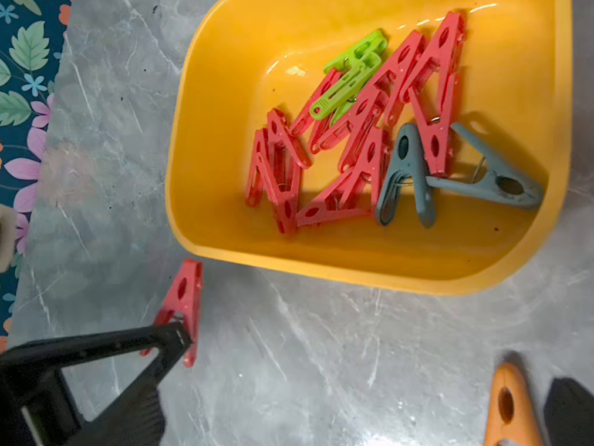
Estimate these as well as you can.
> Tell the distance of the fingers tips to the grey-blue clothespin at (505,185). I need it in inches. A rough figure will do. Don't use digits.
six inches
> What is the two-direction offset between the gripper axis and the orange clothespin at (512,423)? I need it in inches. A rough figure will do. Don't use digits.
three inches right / three inches down
> would 1 inch of forward travel leave the gripper short of the orange clothespin at (512,423)
Yes or no?
yes
